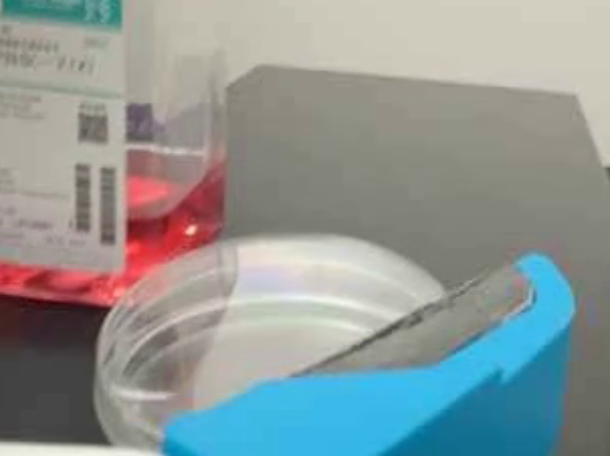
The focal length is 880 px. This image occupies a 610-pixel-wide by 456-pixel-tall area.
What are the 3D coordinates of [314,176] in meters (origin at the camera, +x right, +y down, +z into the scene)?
(0.004, -0.026, 0.440)

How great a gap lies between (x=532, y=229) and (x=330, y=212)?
3.55 inches

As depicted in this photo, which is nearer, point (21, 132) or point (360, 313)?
point (360, 313)

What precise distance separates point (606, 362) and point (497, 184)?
17.5 centimetres

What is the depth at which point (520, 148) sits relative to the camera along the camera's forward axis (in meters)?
0.502

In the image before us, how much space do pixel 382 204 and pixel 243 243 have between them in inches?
5.60

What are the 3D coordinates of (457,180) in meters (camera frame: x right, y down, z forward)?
(0.077, -0.024, 0.442)

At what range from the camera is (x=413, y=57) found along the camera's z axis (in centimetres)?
109.0

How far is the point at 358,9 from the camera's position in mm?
1088

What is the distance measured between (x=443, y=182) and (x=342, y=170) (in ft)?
0.170

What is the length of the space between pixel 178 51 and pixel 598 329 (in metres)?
0.169

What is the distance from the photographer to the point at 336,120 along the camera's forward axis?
1.775ft

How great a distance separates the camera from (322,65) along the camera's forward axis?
3.696 feet

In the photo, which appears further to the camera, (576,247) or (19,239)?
(576,247)

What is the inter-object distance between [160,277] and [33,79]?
7.4 cm

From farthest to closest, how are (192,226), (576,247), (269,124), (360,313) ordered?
(269,124), (576,247), (192,226), (360,313)

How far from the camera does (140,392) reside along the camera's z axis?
22.6 cm

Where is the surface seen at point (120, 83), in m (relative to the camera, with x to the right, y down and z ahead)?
(-0.055, -0.044, 0.274)

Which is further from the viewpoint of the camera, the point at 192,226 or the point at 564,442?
the point at 192,226

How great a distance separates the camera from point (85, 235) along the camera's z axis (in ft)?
0.964

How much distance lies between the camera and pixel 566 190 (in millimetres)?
432

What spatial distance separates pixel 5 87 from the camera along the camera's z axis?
0.924 ft

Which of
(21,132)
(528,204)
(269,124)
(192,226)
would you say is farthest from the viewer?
(269,124)
